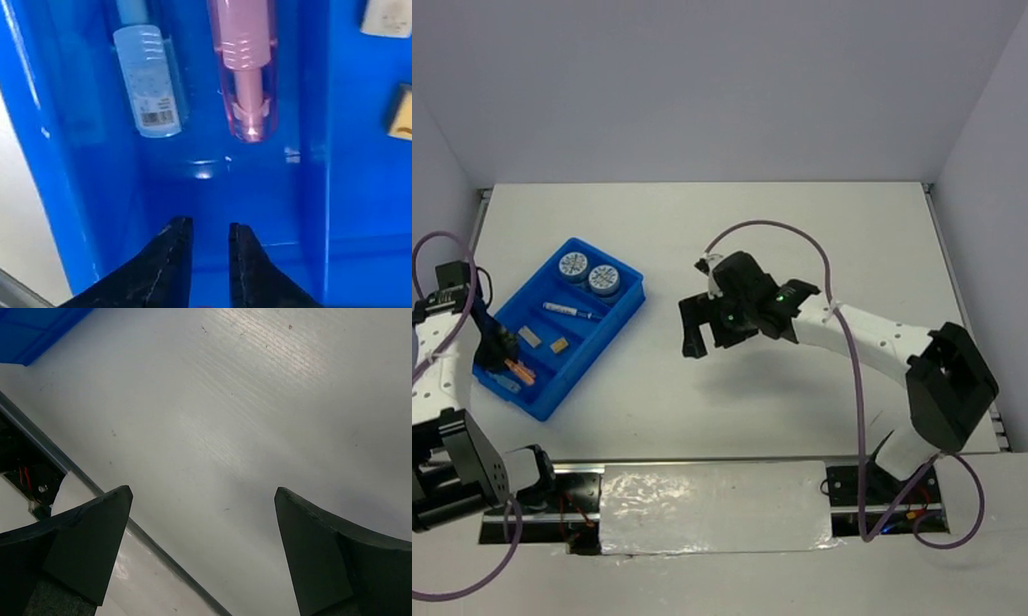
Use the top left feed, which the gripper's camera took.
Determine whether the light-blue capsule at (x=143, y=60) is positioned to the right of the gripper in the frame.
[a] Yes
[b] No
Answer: b
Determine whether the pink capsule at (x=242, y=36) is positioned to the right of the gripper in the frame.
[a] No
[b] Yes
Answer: b
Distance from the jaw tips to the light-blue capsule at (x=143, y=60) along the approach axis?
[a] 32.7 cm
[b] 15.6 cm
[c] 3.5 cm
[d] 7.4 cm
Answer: d
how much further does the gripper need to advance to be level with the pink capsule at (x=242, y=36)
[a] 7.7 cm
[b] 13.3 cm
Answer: a
